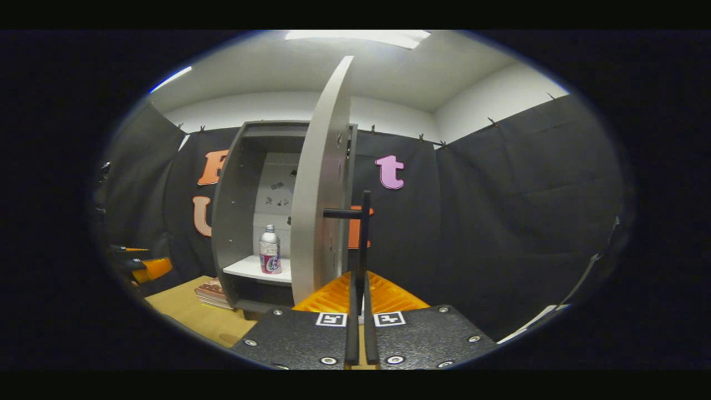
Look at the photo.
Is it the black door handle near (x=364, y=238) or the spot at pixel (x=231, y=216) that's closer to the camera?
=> the black door handle near (x=364, y=238)
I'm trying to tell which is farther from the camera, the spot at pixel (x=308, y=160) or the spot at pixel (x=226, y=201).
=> the spot at pixel (x=226, y=201)
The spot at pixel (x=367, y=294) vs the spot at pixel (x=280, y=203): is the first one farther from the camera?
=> no
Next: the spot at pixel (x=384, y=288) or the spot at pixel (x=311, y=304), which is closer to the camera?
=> the spot at pixel (x=311, y=304)
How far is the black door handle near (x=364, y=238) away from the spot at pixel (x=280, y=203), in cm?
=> roughly 53.9 centimeters
